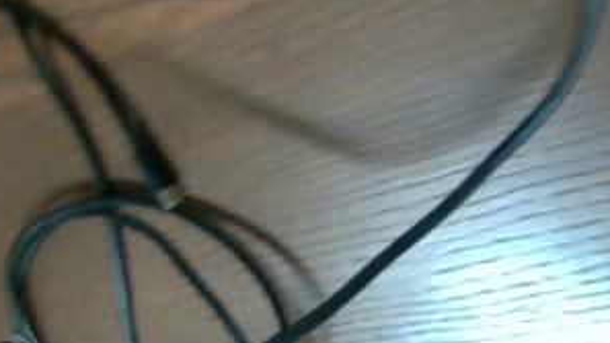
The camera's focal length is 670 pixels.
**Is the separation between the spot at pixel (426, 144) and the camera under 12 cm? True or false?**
False

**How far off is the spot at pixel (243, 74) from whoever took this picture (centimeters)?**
23.7

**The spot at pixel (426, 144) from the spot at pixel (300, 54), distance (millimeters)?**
52

